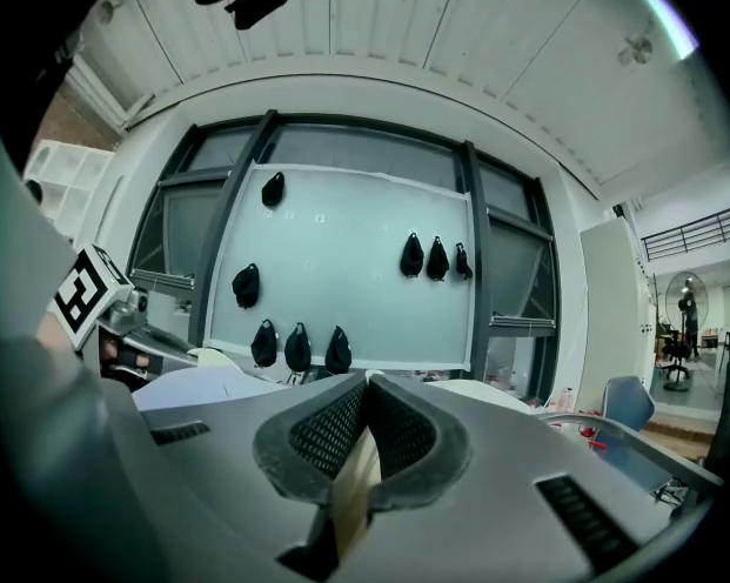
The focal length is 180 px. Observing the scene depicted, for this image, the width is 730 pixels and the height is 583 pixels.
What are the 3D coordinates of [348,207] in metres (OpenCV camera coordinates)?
(-0.105, -0.528, 1.053)

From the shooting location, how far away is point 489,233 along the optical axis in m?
1.023

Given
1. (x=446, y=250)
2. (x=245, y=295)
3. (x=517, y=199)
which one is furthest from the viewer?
(x=517, y=199)

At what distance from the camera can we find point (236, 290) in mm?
852

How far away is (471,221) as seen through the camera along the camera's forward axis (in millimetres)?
1090

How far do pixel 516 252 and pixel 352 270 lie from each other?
1319 mm

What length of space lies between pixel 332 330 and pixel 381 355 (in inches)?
12.28

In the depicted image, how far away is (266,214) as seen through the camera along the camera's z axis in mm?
1004

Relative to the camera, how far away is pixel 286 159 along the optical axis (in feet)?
3.723

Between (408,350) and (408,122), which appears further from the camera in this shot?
(408,122)

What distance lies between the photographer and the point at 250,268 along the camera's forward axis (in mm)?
930

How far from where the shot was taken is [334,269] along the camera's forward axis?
39.54 inches

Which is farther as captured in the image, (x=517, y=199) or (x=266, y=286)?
(x=517, y=199)

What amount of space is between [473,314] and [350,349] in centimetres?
77.9

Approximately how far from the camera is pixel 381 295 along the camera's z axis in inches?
39.94

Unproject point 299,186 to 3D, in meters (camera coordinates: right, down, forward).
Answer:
(-0.440, -0.697, 1.042)

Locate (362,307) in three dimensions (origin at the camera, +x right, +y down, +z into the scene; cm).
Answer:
(-1.3, 8.9, 99.8)

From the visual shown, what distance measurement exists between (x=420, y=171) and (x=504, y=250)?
907 millimetres

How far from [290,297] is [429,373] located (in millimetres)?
1014

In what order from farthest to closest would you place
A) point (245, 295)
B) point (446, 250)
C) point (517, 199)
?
point (517, 199) → point (446, 250) → point (245, 295)

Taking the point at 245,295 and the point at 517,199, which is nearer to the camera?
the point at 245,295

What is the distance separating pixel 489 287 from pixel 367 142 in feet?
4.678

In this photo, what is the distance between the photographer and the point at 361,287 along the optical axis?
100.9 cm
